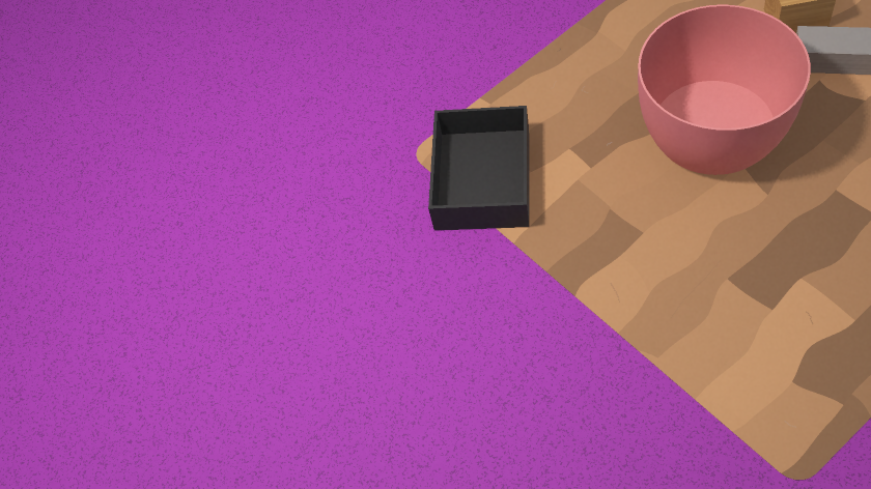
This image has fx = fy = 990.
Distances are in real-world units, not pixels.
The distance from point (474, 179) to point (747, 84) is 233 mm.
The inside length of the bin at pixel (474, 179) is 91 mm.
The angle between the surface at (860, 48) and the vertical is 88°.
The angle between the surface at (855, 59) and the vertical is 1°.
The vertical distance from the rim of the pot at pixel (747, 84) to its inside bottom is 71 mm.
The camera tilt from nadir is 33°.
